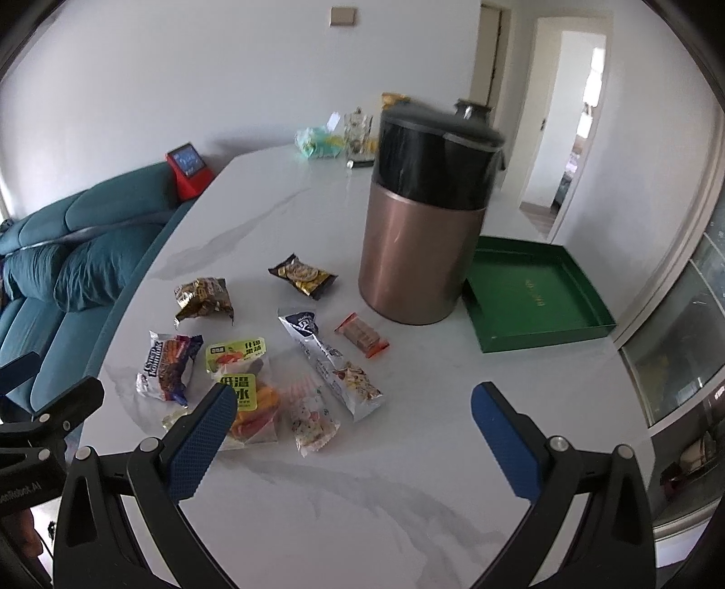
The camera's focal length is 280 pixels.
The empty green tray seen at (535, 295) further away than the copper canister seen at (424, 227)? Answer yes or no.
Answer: Yes.
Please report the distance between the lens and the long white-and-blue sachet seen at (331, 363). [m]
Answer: Approximately 0.285 meters.
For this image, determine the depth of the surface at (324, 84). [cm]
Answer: Approximately 75.3 centimeters.
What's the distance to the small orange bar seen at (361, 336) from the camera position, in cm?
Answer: Approximately 32.2 centimeters.
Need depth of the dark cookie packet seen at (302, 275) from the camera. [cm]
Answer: Approximately 36.5 centimeters.
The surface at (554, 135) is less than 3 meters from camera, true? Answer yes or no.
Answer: Yes.
